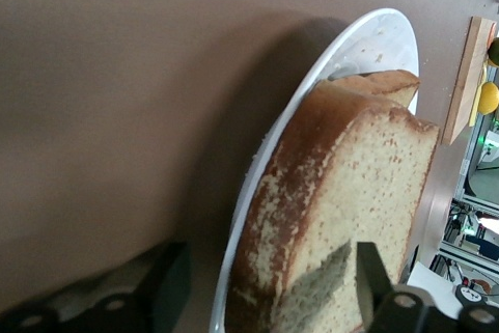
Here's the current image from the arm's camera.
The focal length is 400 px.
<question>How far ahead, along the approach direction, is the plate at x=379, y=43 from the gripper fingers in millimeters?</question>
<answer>56 mm.</answer>
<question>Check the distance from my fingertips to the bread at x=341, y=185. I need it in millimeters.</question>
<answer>53 mm.</answer>
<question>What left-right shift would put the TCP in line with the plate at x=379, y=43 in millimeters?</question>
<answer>53 mm to the right.</answer>
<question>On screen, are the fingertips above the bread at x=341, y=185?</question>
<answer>No.</answer>
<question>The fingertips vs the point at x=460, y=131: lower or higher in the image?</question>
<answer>Lower.</answer>
